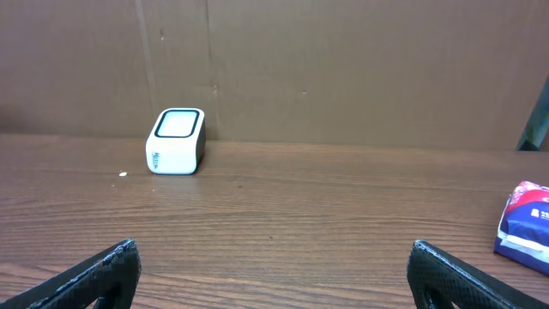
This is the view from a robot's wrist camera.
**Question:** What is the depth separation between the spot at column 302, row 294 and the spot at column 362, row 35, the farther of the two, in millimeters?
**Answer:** 249 mm.

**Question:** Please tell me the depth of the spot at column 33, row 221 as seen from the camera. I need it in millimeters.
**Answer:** 388 mm.

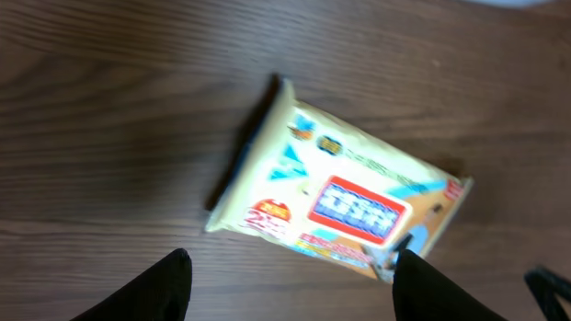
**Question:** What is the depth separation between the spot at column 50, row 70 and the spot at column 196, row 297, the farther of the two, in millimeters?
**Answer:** 92 mm.

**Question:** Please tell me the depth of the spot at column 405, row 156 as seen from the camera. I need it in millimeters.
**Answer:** 252 mm.

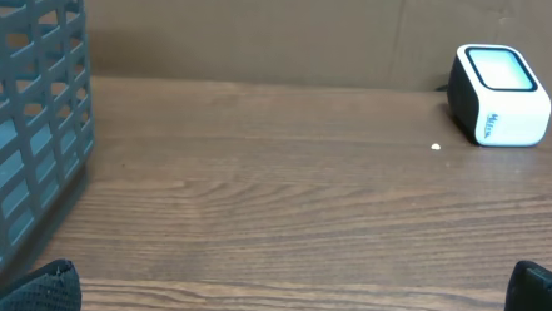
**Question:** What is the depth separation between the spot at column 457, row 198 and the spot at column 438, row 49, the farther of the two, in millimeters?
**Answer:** 185 mm.

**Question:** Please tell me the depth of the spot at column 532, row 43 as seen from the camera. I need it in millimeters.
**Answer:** 576 mm.

